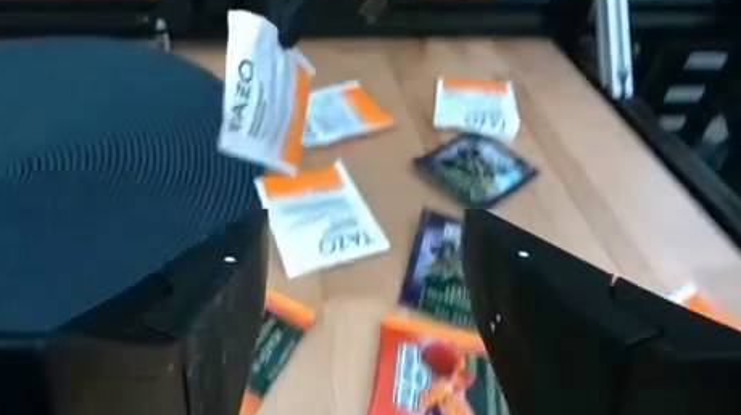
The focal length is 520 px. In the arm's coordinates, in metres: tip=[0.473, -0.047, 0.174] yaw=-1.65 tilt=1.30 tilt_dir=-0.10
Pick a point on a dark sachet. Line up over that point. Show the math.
Dark sachet: pixel (472, 164)
Spot straight below the gripper: below the image
Gap right in the image ≈ 0.123 m
Gap up in the image ≈ 0.228 m
Image right, in the arm's axes = (cos(yaw), sin(yaw)) = (cos(-1.65), sin(-1.65)) = (-0.079, -0.997)
Image up, in the arm's axes = (-sin(yaw), cos(yaw)) = (0.997, -0.079)
Move = gap right × image right + gap up × image up = 0.123 × (-0.079, -0.997) + 0.228 × (0.997, -0.079) = (0.218, -0.141) m
Target = tip + move = (0.473, -0.047) + (0.218, -0.141) = (0.691, -0.188) m
Distance to move = √(0.218² + (-0.141)²) = 0.260 m
Already lined up (within 0.02 m)? 0.260 ≥ 0.02, so no
